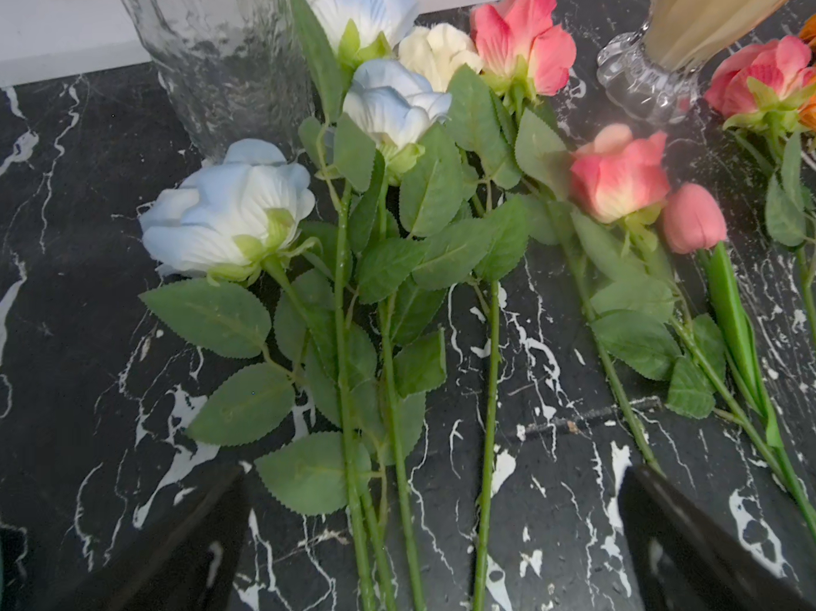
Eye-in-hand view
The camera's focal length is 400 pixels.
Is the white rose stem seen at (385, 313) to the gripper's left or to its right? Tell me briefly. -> Should be left.
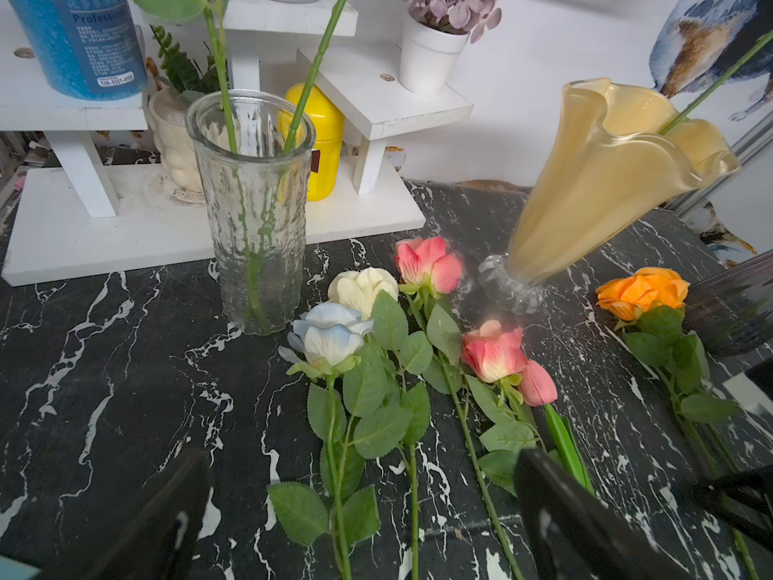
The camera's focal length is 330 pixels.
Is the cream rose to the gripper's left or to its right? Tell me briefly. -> Should be left.
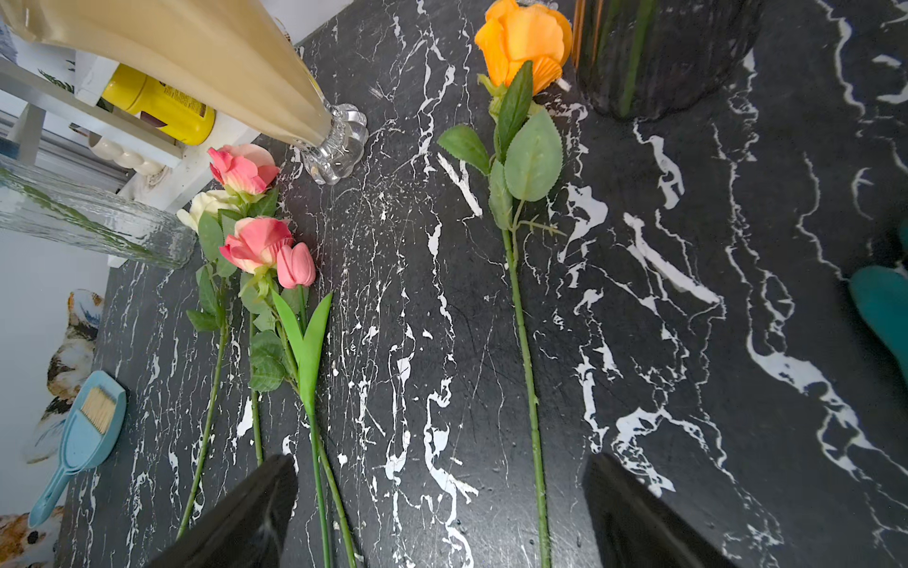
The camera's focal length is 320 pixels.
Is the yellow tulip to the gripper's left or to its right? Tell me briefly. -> Should be right.
